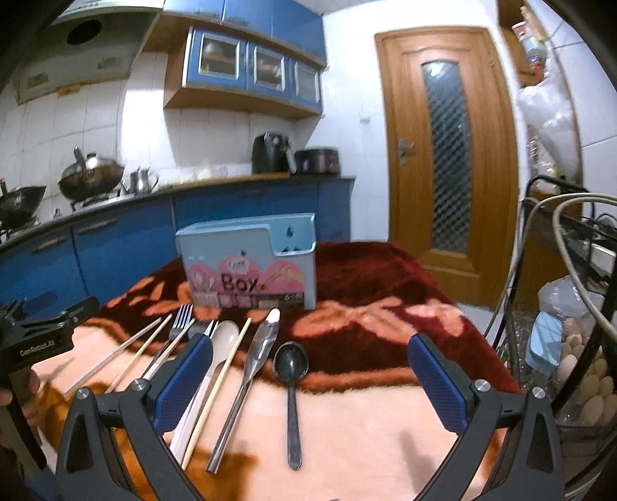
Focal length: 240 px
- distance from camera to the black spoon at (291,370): 19 centimetres.
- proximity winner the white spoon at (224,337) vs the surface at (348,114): The white spoon at (224,337).
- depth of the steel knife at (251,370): 19 centimetres.
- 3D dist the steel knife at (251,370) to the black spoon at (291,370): 4 centimetres.
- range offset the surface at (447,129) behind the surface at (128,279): 45 centimetres.
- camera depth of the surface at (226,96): 100 centimetres.
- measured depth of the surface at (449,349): 20 centimetres.
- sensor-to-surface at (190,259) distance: 30 centimetres.
